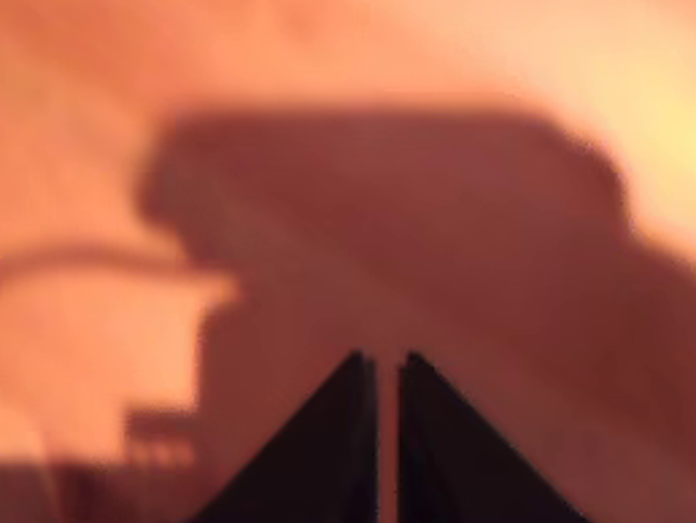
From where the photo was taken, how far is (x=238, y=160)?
255 millimetres

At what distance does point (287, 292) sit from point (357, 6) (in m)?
0.06

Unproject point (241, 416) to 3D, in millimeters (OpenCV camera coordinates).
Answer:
(-21, 30, 247)

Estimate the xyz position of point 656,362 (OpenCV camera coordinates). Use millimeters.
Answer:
(60, 19, 240)

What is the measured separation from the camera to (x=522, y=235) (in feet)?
0.81

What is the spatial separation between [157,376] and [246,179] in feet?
0.14

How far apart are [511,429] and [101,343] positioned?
0.08m

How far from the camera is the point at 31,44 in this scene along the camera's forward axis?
10.38 inches

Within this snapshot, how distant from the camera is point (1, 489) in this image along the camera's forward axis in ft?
0.82

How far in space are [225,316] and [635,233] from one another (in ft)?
0.28

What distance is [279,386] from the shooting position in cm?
24.7

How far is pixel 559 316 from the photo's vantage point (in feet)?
0.80

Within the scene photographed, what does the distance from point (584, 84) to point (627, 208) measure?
0.03m

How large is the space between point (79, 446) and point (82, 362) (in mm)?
16

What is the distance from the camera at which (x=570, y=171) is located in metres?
0.25

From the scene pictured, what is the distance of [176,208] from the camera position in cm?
25.5

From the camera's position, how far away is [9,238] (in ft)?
0.84

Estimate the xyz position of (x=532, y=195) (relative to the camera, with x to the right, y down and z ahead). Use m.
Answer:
(0.037, -0.013, 0.248)
